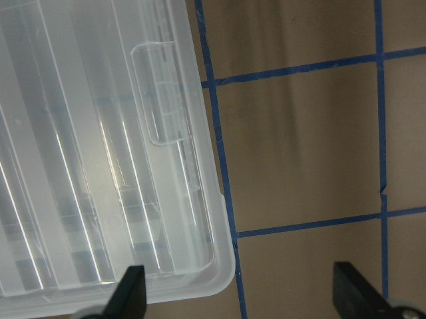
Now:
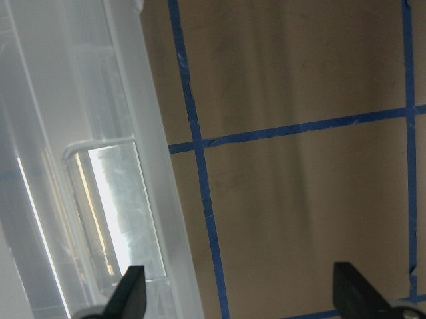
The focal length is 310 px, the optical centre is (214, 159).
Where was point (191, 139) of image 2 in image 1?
[206, 79]
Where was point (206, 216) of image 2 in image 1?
[217, 141]
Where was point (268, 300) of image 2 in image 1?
[265, 211]
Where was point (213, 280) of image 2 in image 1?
[222, 194]
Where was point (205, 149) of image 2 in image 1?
[216, 87]
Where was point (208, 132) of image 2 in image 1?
[219, 73]
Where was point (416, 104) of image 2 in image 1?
[384, 51]
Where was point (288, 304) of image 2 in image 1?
[281, 215]
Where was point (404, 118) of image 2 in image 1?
[374, 63]
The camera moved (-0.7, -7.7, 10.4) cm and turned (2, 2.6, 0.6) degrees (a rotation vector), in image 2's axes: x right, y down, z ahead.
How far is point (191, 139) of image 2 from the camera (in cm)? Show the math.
Same point in image 1: (206, 79)
Lens distortion: small
Corrected for the turn = (206, 79) rotated by (-2, -2.6, -0.6) degrees = (191, 90)
Disparity in y = 90 − 139 = -49 px
Pixels from centre = 90 − 159 = -69 px
Depth = (focal length × move down − pixels from centre × move ahead) ÷ disparity = (310 × (-7.7) − (-69) × 10.4) ÷ (-49) = (-2387 − (-717.6)) ÷ (-49) = -1669.4 ÷ (-49) = 34.1 cm
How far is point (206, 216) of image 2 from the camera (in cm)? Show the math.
Same point in image 1: (217, 141)
Lens distortion: small
Corrected for the turn = (217, 141) rotated by (-2, -2.6, -0.6) degrees = (203, 152)
Disparity in y = 152 − 216 = -64 px
Pixels from centre = 152 − 159 = -7 px
Depth = (focal length × move down − pixels from centre × move ahead) ÷ disparity = (310 × (-7.7) − (-7) × 10.4) ÷ (-64) = (-2387 − (-72.8)) ÷ (-64) = -2314.2 ÷ (-64) = 36.2 cm
